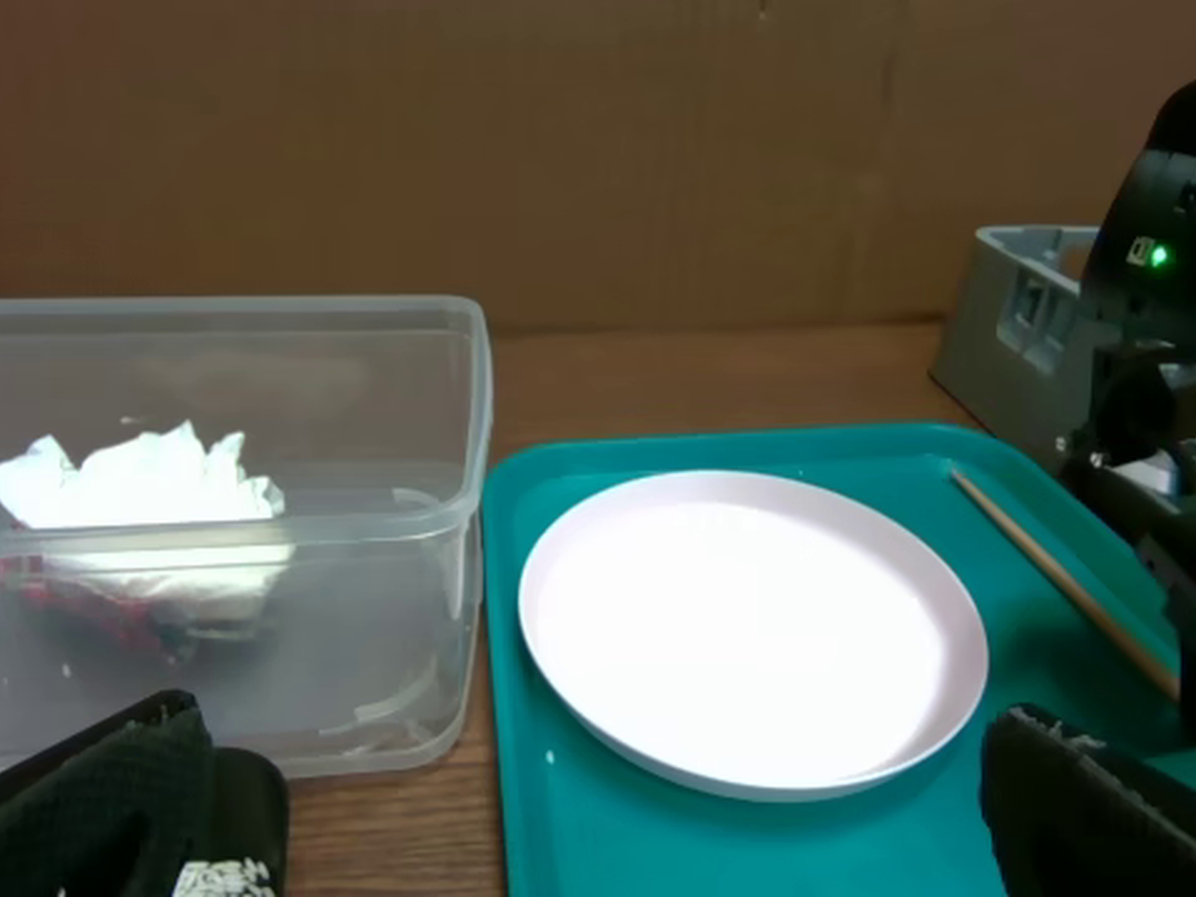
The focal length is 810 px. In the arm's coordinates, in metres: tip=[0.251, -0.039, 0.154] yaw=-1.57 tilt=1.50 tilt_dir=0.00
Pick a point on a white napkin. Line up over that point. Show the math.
White napkin: at (138, 482)
Spot straight below the gripper: below the picture
Error right in the picture ~ -0.183 m
Error up in the picture ~ 0.208 m
Picture right, in the arm's axes = (cos(yaw), sin(yaw)) = (cos(-1.57), sin(-1.57)) = (0.001, -1.000)
Picture up, in the arm's axes = (-sin(yaw), cos(yaw)) = (1.000, 0.001)
Move = error right * picture right + error up * picture up = -0.183 * (0.001, -1.000) + 0.208 * (1.000, 0.001) = (0.208, 0.183) m
New position = tip + move = (0.251, -0.039) + (0.208, 0.183) = (0.459, 0.144) m
Length of the move = sqrt(0.208**2 + 0.183**2) = 0.277 m
Lined up before the move (within 0.02 m)? 0.277 >= 0.02, so no
